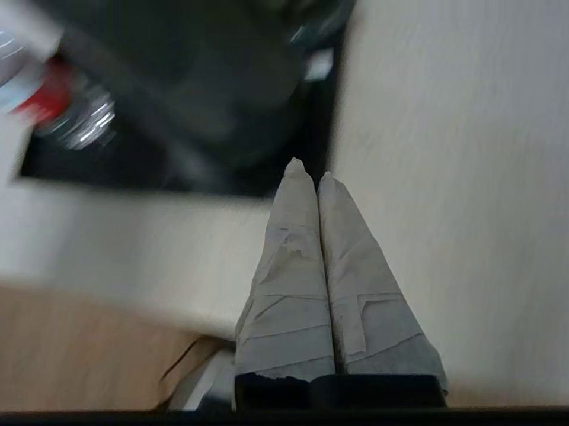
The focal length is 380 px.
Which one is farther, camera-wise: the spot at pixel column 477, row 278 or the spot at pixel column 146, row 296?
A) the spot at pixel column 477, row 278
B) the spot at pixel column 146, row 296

B)

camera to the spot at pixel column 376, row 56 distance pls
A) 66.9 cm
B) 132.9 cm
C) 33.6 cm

C)

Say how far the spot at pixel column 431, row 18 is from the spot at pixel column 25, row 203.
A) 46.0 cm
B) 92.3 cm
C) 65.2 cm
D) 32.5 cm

A)

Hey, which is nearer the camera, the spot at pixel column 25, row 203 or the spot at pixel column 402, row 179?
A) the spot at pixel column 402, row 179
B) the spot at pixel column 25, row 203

A)

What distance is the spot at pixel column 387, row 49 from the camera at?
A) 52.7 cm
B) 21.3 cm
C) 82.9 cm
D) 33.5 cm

D)

